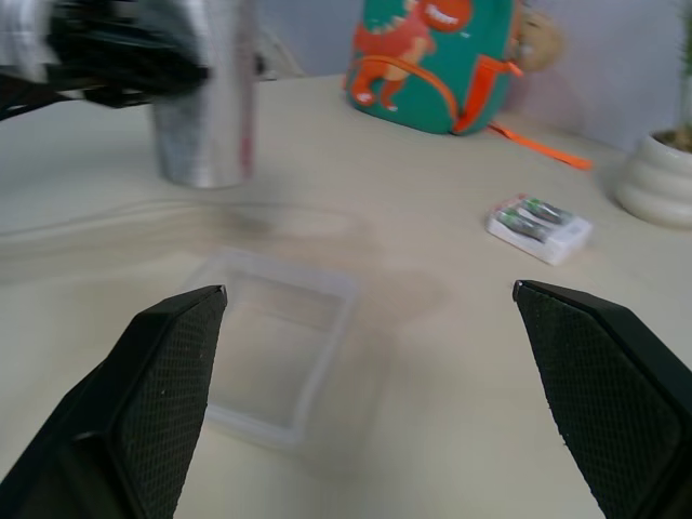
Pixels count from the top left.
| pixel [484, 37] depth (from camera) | 58.3 cm. |
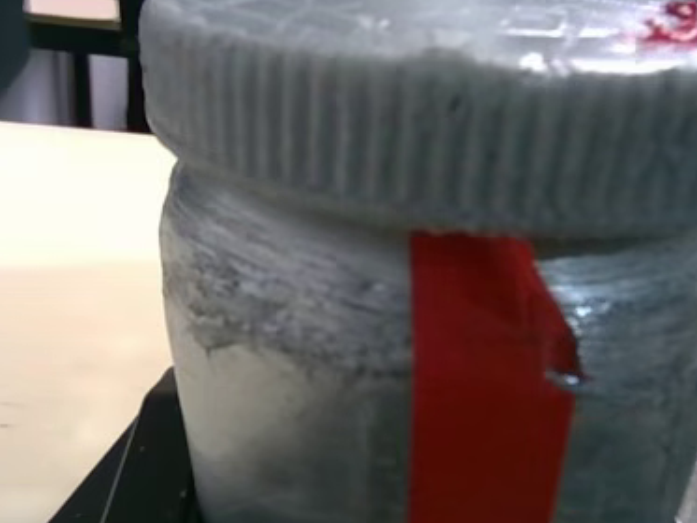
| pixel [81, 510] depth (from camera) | 6.2 cm. |
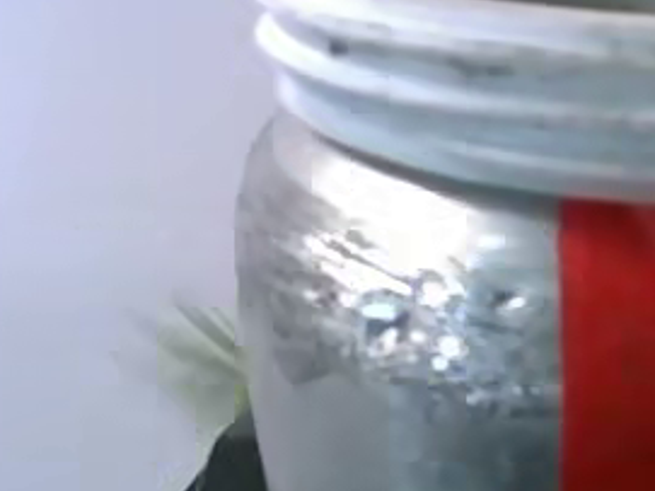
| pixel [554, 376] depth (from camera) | 5.1 cm. |
